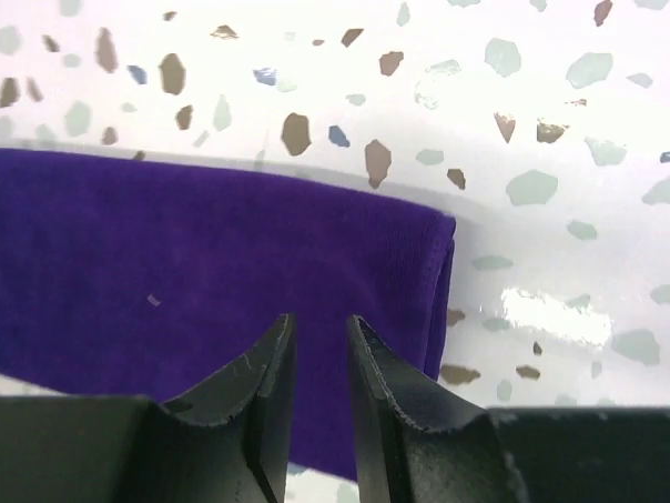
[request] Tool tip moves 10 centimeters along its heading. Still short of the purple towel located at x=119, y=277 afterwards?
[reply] No
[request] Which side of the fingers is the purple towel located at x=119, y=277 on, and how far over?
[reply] 11.1 centimeters left, approximately.
